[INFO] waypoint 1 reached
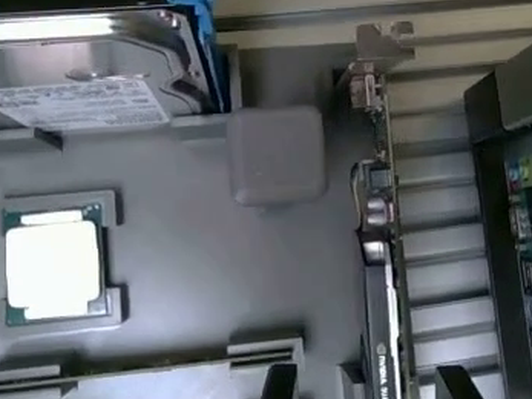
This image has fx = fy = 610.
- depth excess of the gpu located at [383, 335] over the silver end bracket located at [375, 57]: 1.8 in
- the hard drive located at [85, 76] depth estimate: 8.2 in
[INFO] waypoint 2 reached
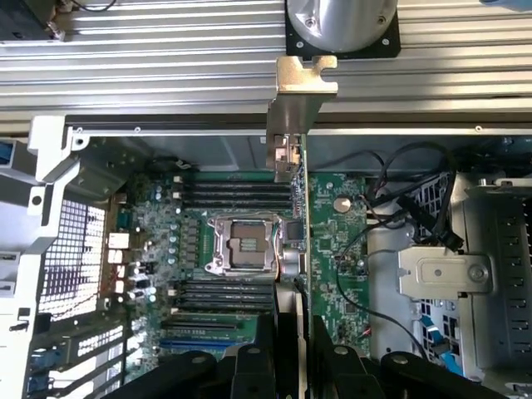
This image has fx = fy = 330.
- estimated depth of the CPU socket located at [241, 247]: 15.6 in
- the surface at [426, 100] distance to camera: 17.4 in
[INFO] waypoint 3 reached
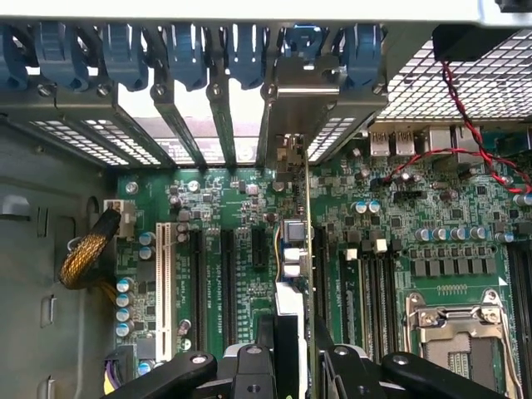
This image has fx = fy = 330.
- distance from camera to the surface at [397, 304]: 8.9 in
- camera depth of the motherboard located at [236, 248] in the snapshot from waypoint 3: 8.8 in
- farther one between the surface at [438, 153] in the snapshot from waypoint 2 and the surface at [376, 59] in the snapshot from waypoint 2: the surface at [376, 59] in the snapshot from waypoint 2
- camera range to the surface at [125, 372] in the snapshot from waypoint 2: 15.1 in
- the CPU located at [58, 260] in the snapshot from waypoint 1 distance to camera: 11.7 in
